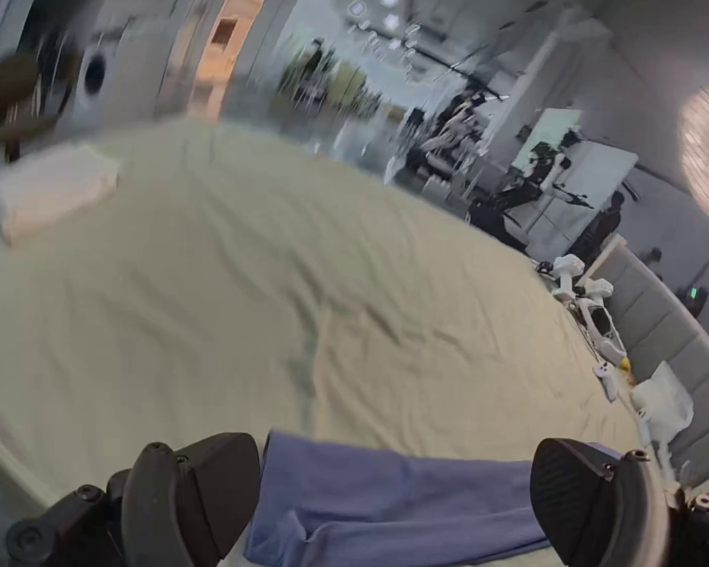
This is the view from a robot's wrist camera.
Find the real distance, not the image one, between pixel (x=160, y=203) and pixel (x=444, y=164). I need it in feet. Format: JSON
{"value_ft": 13.0}

How far are pixel (x=301, y=81) and pixel (x=553, y=149) from each other? I need it in feet. Format: JSON
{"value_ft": 17.7}

Determine the distance from pixel (x=267, y=70) to pixel (x=516, y=517). I need it in feet. Format: JSON
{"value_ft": 24.3}

Where along the depth axis is pixel (x=160, y=203), counting from the camera? I need it in feet. Format: JSON
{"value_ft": 1.3}

depth of pixel (x=553, y=149)
I need it in feet. Format: JSON
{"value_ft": 7.1}

Estimate how far from the lens pixel (x=301, y=81) is. I need it in feet. Format: JSON
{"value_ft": 17.5}

the depth at pixel (x=516, y=517)? I need it in feet. Format: JSON
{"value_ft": 0.7}

depth from camera for pixel (x=267, y=70)
I need it in feet. Format: JSON
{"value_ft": 17.1}

